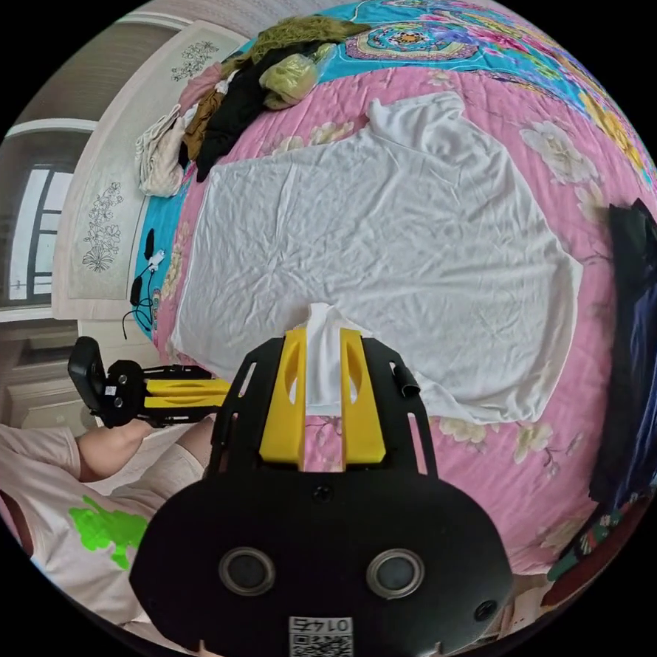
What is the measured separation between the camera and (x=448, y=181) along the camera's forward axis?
7.91 inches

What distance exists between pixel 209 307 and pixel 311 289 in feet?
0.901

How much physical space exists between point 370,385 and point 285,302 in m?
0.273

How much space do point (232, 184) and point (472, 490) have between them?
2.406ft

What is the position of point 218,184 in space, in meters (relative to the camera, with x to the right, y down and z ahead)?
(-0.282, -0.374, 0.412)

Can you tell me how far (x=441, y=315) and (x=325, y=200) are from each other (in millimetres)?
238

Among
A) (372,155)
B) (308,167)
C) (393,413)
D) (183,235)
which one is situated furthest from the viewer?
(183,235)

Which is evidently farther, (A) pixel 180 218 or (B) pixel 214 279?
(A) pixel 180 218

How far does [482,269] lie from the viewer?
0.198 metres

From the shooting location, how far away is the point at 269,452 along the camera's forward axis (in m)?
0.058

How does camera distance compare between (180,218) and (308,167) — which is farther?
(180,218)

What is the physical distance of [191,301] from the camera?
473 mm

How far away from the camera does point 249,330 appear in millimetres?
368

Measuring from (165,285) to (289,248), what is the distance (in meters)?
0.568

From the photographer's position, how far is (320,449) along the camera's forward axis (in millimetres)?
315

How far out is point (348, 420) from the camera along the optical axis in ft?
0.225

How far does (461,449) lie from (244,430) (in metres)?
0.275

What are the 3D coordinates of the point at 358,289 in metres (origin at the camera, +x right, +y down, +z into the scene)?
(0.041, -0.054, 0.279)

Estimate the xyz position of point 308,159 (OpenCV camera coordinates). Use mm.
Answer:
(-34, -297, 291)

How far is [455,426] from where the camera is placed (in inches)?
8.38

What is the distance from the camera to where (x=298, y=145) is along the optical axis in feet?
0.978

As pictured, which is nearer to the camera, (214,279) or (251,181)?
(251,181)

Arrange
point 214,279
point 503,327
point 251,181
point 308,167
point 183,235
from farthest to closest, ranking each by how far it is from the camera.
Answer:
point 183,235 > point 214,279 > point 251,181 > point 308,167 > point 503,327
